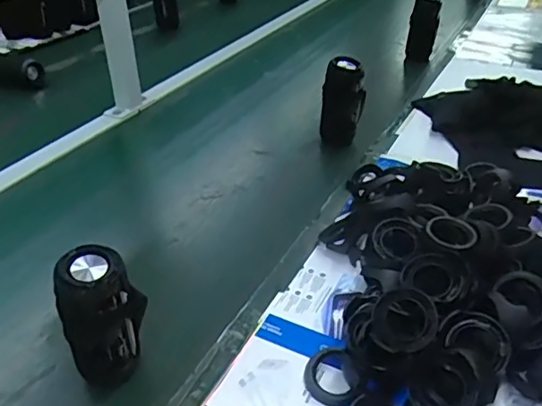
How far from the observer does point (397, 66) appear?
136.1 centimetres

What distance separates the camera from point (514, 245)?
2.057 feet

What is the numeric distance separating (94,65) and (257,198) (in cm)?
67.9

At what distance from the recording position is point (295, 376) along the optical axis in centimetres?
56.2

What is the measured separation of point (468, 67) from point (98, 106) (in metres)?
0.925

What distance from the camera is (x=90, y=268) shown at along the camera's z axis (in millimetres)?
513

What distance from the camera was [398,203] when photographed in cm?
70.7

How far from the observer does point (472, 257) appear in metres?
0.584

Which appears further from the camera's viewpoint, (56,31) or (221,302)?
(56,31)

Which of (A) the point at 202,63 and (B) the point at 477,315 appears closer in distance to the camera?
(B) the point at 477,315

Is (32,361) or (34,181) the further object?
(34,181)

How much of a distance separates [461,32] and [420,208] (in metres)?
1.067

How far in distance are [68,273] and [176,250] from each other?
0.301 meters

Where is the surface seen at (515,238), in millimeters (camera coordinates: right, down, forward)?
(281, 41, 633)

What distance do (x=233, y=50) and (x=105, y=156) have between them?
380 mm

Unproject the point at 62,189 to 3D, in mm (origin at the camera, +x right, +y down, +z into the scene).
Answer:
(-395, -26, 1042)

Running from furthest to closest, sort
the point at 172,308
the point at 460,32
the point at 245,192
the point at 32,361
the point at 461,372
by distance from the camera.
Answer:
the point at 460,32 > the point at 245,192 > the point at 172,308 > the point at 32,361 > the point at 461,372

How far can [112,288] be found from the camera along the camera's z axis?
0.512 metres

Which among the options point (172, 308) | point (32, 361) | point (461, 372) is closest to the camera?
point (461, 372)

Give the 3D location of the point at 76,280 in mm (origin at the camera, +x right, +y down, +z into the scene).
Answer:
(-176, 70, 500)

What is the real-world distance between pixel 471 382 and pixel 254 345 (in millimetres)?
221

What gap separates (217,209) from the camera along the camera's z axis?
2.796 feet

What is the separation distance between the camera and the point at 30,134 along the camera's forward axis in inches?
54.33
